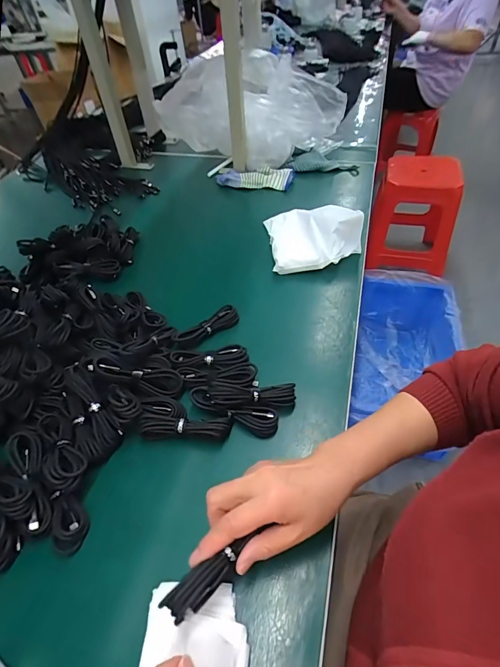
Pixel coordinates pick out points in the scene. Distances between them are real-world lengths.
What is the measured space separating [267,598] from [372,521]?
6.73 inches

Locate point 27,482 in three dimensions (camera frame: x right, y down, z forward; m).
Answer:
(-0.239, 0.160, 0.376)

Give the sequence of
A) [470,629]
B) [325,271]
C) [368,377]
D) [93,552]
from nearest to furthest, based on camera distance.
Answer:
[470,629] → [93,552] → [325,271] → [368,377]

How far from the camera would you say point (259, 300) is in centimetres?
70.9

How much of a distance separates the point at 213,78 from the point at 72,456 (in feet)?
2.62

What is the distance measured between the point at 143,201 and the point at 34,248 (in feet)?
1.00

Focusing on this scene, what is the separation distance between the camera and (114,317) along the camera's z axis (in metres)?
0.56

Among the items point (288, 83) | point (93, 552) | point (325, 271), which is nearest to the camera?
point (93, 552)

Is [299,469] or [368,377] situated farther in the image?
[368,377]

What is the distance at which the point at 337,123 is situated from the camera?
916 mm

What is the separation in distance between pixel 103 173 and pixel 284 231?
558mm

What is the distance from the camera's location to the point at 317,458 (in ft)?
1.10

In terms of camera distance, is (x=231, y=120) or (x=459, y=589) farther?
(x=231, y=120)

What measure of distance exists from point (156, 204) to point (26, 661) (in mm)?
806

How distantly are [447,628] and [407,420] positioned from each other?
18.5 centimetres

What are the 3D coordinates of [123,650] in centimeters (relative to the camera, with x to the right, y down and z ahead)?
(-14.4, 36.0, 39.8)

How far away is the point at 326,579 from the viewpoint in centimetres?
33.0

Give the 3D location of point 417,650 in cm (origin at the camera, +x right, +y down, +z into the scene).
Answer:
(9.3, 17.5, 19.5)

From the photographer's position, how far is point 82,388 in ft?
1.42

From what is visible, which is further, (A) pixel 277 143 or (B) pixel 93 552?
(A) pixel 277 143

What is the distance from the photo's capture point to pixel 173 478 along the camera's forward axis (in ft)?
1.47

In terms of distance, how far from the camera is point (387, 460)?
1.097 ft

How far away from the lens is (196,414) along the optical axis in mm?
452
